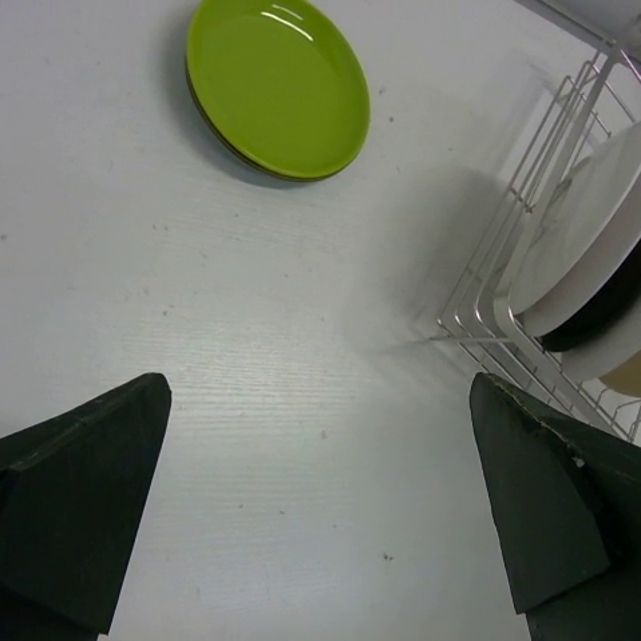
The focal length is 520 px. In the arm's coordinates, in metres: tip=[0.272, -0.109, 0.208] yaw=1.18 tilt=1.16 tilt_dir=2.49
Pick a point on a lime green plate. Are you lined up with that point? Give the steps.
Lime green plate: at (277, 82)
Going straight down, the gripper lands at: (160, 413)
Offset right in the picture ≈ 0.067 m
Offset up in the picture ≈ 0.246 m
Picture right, in the arm's axes = (cos(yaw), sin(yaw)) = (cos(1.18), sin(1.18)) = (0.381, 0.925)
Picture up, in the arm's axes = (-sin(yaw), cos(yaw)) = (-0.925, 0.381)
Move = offset right × picture right + offset up × picture up = 0.067 × (0.381, 0.925) + 0.246 × (-0.925, 0.381) = (-0.202, 0.156) m
Target = tip + move = (0.272, -0.109) + (-0.202, 0.156) = (0.070, 0.047) m
Distance to move = √((-0.202)² + 0.156²) = 0.255 m
Lined up (within 0.02 m)? 0.255 ≥ 0.02, so no
